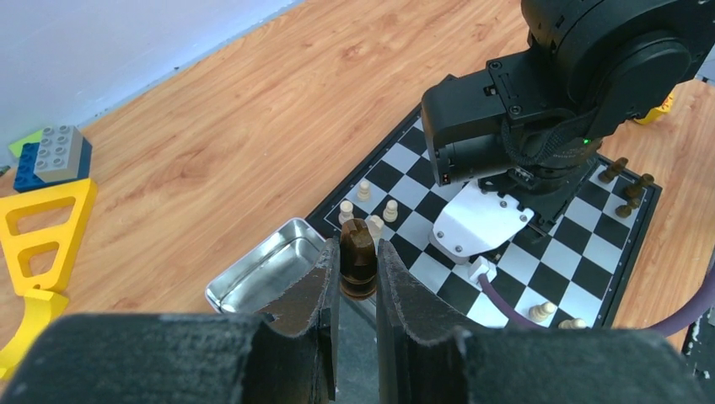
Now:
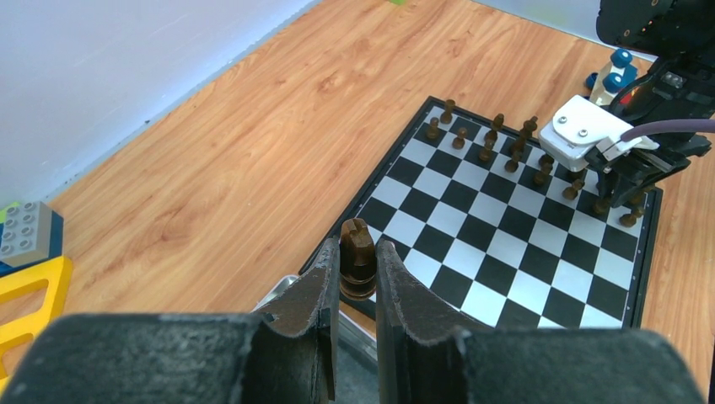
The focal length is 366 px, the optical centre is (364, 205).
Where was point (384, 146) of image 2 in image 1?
[400, 115]
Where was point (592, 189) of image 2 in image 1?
[594, 180]
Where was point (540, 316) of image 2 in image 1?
[526, 286]
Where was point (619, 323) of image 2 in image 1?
[599, 302]
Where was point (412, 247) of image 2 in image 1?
[414, 210]
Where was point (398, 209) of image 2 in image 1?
[405, 174]
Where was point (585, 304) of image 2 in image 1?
[570, 281]
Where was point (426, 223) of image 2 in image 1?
[429, 190]
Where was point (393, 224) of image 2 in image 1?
[398, 187]
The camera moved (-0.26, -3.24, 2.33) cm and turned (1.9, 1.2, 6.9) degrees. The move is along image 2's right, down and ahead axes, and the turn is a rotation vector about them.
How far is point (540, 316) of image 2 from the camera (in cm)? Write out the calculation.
Match in image 1: (526, 286)
Lens distortion: small
Without the rotation = (526, 286) rotated by (-1.9, -1.2, -6.9) degrees = (527, 278)
Shift in y = 278 - 316 = -38 px
Pixels from centre = 278 - 205 = 73 px
Depth = (focal length · move down - pixels from centre · move ahead) / shift = (366 · (-3.24) - 73 · 2.33) / (-38) = (-1185.84 - 170.09) / (-38) = -1355.93 / (-38) = 35.7 cm
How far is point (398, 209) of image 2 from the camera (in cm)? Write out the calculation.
Match in image 1: (405, 174)
Lens distortion: small
Without the rotation = (405, 174) rotated by (-1.9, -1.2, -6.9) degrees = (394, 182)
Shift in y = 182 - 209 = -27 px
Pixels from centre = 182 - 205 = -23 px
Depth = (focal length · move down - pixels from centre · move ahead) / shift = (366 · (-3.24) - (-23) · 2.33) / (-27) = (-1185.84 - (-53.59)) / (-27) = -1132.25 / (-27) = 41.9 cm
